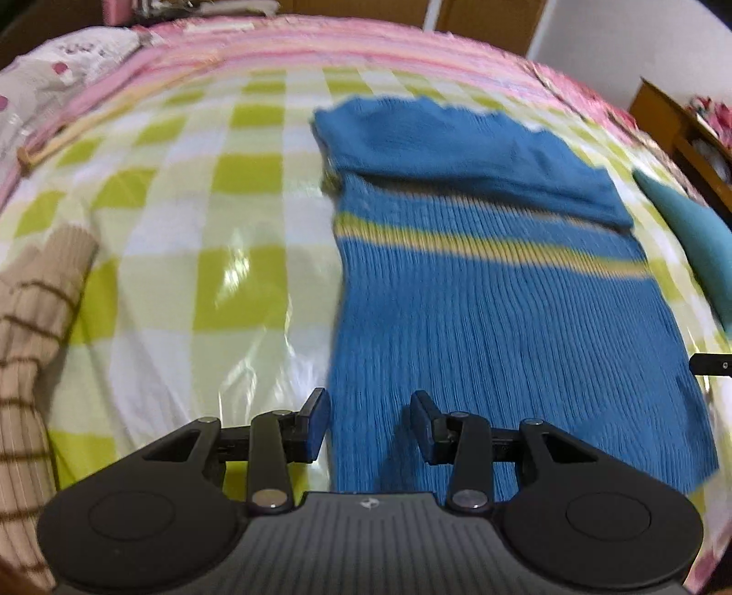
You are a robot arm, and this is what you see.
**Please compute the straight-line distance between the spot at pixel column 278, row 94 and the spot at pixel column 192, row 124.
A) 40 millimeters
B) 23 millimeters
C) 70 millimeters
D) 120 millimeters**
D)

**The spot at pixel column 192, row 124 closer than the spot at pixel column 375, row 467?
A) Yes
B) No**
B)

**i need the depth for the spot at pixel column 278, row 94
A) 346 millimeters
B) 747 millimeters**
A)

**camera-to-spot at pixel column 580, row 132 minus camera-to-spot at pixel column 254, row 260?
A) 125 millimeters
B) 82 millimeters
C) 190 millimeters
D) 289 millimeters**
D)

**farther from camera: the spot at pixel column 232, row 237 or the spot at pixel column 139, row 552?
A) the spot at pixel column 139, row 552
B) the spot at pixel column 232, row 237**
B)

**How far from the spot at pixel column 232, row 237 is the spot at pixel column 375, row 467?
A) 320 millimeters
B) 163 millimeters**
B)

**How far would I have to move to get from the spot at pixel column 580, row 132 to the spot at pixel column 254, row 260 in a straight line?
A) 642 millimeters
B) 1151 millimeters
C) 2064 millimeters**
A)

